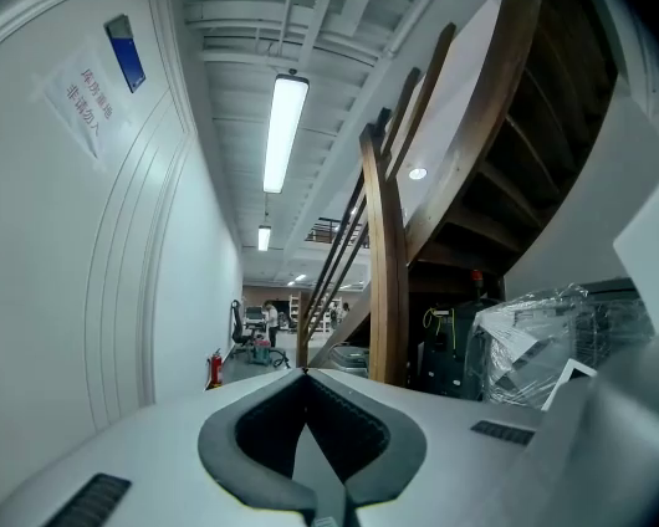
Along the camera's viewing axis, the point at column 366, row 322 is 1.7 m out.
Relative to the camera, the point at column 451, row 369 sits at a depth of 1.2 m.
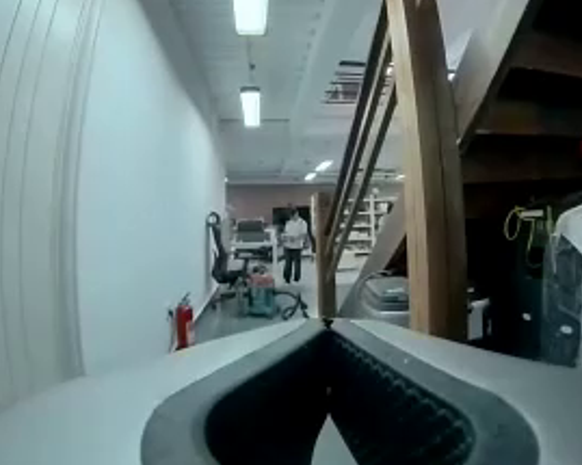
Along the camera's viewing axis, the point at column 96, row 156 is 1.5 m out.
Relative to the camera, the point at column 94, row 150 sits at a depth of 1.5 m.
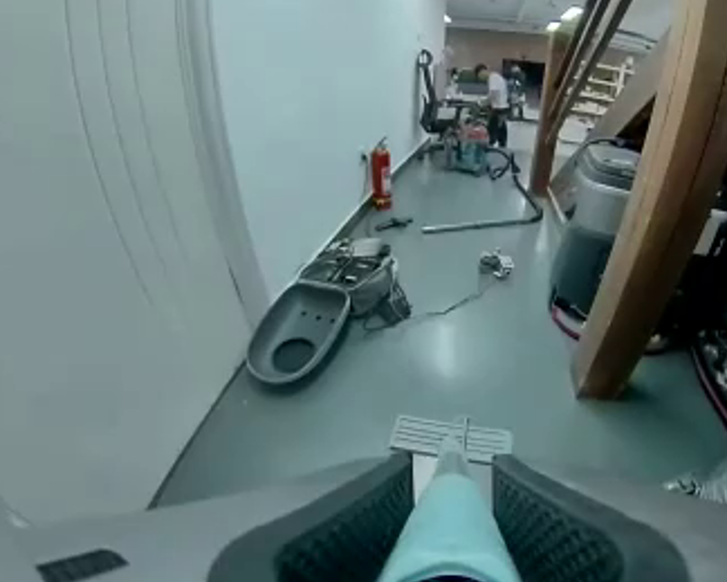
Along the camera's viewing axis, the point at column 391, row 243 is 2.4 m out.
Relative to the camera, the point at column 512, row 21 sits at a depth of 3.2 m.
